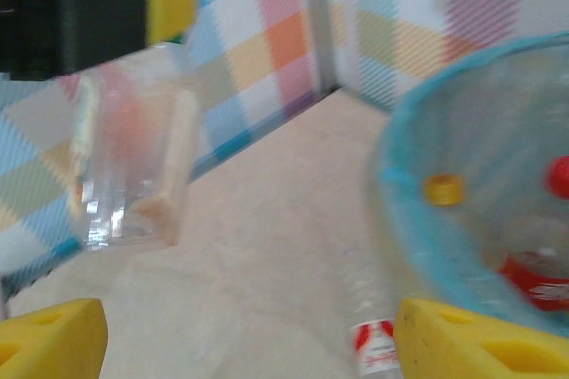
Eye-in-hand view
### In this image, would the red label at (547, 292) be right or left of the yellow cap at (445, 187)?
right

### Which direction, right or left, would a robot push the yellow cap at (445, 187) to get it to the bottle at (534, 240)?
right

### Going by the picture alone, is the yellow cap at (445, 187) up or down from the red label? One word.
up

